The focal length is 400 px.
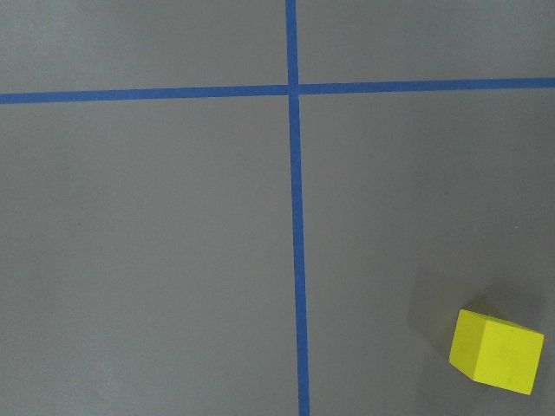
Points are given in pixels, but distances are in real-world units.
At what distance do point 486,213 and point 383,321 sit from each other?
143 millimetres

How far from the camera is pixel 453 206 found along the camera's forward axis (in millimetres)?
385

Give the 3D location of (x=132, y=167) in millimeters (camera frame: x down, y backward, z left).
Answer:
(-41, -388, 140)

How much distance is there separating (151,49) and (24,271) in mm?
246

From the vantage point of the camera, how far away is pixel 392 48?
0.391 metres

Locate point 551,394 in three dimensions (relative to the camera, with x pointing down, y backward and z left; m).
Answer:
(0.175, -0.378, -0.259)

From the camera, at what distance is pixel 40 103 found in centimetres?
39.1

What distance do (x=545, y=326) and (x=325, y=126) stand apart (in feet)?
0.929

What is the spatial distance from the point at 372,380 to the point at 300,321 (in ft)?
0.286

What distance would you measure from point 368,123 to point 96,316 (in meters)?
0.318

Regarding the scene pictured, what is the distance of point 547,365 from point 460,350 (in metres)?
0.093

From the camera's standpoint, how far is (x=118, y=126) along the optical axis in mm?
390

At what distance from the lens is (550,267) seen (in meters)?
0.382

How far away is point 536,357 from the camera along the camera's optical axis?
13.04 inches

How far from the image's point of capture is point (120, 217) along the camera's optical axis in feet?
1.266

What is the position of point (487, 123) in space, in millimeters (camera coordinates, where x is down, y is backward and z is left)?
(-83, -388, -203)

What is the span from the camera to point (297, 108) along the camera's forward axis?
389 millimetres

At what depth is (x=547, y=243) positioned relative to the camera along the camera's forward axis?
1.255 feet
